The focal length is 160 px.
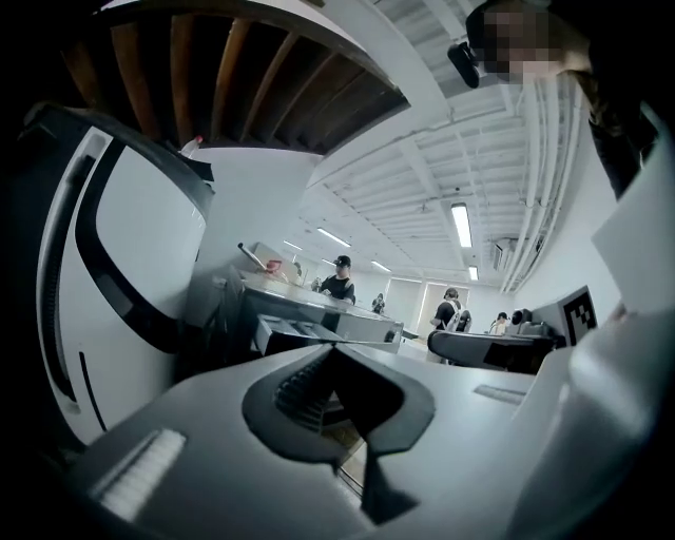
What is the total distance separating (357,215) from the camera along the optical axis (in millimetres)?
3285

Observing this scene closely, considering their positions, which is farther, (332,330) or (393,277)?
(393,277)

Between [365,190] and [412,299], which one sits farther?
[412,299]

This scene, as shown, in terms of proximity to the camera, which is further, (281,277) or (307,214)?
(307,214)

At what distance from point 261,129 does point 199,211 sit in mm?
1485

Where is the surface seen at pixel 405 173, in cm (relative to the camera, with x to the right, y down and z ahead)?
(96.1, -127.4, 184.6)

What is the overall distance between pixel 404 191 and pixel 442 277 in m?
3.10

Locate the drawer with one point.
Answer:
(287,335)

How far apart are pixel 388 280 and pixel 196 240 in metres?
4.95

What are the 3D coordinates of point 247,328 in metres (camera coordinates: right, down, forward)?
(-0.133, 0.093, 0.218)

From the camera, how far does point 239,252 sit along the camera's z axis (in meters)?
1.46

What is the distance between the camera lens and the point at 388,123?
1076mm

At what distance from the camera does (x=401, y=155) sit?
5.267ft

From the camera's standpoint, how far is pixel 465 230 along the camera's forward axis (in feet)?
6.38

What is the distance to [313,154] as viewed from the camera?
1.78m

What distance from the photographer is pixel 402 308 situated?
4410 millimetres

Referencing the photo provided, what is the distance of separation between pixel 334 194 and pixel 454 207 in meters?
2.00

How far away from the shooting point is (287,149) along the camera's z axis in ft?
5.02
